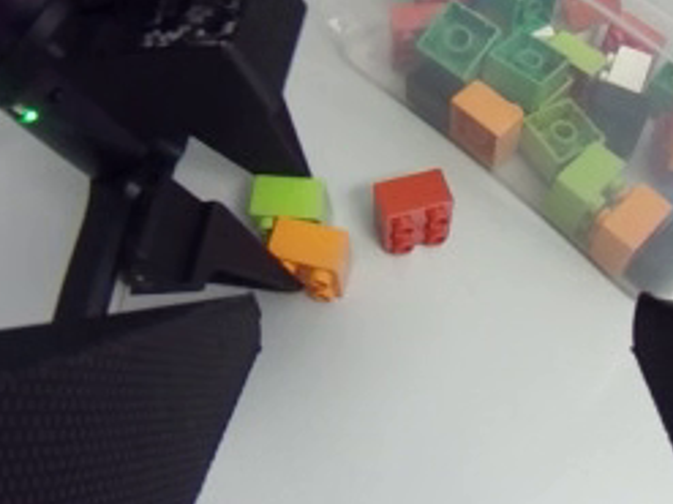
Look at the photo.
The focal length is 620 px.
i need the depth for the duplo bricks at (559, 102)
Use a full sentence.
The camera is separated from the duplo bricks at (559, 102) by 21.5 cm.
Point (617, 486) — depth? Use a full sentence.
Point (617, 486) lies at roughly 22.7 cm from the camera.
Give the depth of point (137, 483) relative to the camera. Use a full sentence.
The camera's distance to point (137, 483) comes out to 7.0 cm.
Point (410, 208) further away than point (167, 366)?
yes
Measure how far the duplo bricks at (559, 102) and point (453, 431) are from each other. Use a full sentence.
The estimated distance from point (453, 431) to the duplo bricks at (559, 102) is 14.0 cm.
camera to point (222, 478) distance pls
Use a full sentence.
By my estimate, point (222, 478) is 24.5 cm from the camera.
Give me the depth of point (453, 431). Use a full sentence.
Seen from the camera, point (453, 431) lies at a depth of 24.7 cm.
